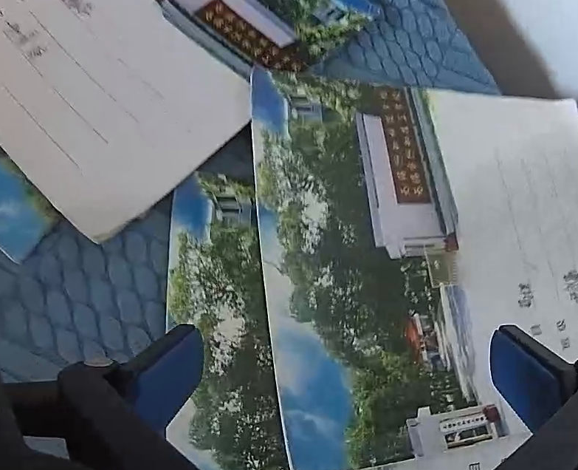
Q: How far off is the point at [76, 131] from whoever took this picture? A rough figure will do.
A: About 0.22 m.
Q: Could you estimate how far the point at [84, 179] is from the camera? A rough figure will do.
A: It's 0.21 m away.
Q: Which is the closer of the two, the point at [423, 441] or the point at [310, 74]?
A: The nearer one is the point at [423, 441].
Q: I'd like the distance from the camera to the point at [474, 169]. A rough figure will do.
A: Maybe 0.26 m.
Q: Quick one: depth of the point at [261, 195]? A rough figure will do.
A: It's about 0.23 m away.
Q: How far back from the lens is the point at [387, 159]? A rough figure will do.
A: Looks like 0.25 m.
